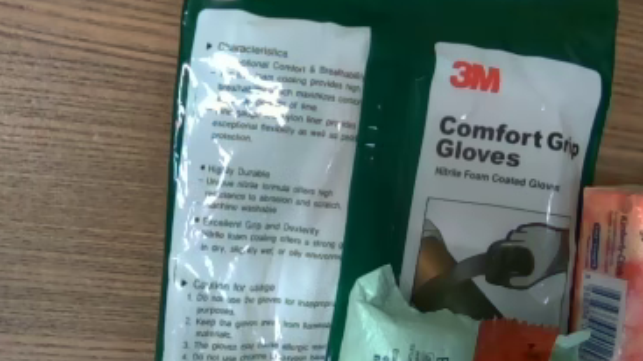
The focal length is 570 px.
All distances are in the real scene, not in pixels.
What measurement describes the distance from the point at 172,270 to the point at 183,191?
0.023 m

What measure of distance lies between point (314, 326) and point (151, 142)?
0.074 meters

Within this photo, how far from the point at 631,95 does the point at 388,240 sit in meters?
0.101

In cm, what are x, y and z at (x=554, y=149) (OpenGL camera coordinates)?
(7.2, 0.9, -17.9)

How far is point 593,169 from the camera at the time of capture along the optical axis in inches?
7.47

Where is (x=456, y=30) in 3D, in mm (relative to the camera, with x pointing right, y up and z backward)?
(41, 45, -175)

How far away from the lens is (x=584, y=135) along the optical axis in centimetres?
18.4

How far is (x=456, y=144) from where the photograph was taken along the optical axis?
0.173 m

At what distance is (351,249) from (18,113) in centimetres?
10.7

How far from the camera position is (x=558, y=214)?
0.179 meters

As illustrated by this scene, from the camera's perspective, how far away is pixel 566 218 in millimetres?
180

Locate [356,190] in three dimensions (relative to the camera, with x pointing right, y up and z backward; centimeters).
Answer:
(1.0, -0.3, -17.0)

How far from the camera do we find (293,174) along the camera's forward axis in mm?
166

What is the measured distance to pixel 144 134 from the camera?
0.172m

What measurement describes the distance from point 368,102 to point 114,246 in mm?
88

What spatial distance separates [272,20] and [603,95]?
0.109 m

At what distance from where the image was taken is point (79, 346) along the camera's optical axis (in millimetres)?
170

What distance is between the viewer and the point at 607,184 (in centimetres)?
19.7
